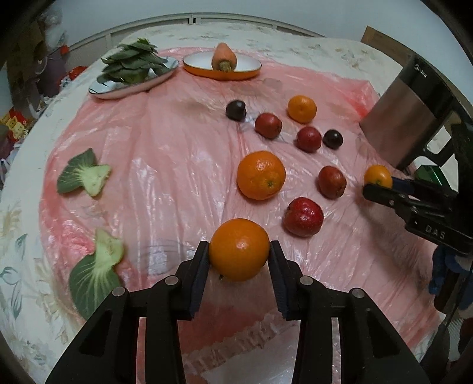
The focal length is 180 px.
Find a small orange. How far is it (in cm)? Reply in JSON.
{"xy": [262, 172], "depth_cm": 14.8}
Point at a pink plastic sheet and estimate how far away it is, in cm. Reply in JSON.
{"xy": [171, 147], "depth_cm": 17.1}
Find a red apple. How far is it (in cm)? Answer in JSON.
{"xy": [303, 220], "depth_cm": 14.0}
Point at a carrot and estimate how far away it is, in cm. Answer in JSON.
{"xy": [224, 59], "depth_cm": 25.2}
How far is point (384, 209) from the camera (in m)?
0.18
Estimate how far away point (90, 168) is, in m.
0.14
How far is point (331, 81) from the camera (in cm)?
36.9
